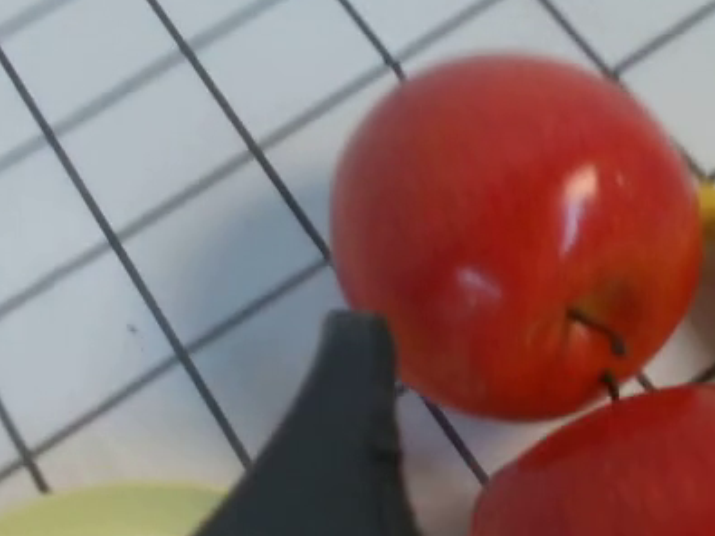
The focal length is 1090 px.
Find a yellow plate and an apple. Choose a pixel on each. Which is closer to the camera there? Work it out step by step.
Yellow plate: pixel (91, 535), depth ≈ 28.0 cm
Apple: pixel (518, 227), depth ≈ 21.3 cm
Comparison: 21.3 < 28.0
Closer to the camera: apple
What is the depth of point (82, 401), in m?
0.308
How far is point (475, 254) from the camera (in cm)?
21.4
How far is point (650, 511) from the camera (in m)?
0.198
